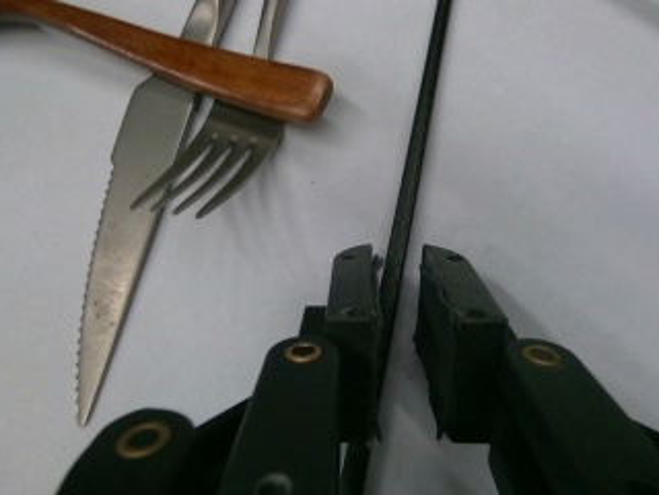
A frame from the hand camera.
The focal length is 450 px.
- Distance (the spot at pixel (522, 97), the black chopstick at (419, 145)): 34 mm
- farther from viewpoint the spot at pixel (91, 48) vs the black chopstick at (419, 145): The spot at pixel (91, 48)
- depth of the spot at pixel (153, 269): 120 mm
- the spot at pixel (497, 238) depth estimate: 112 mm
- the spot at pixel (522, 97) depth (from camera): 125 mm
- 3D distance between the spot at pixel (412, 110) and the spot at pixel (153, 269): 84 mm
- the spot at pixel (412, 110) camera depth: 128 mm
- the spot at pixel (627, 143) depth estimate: 117 mm
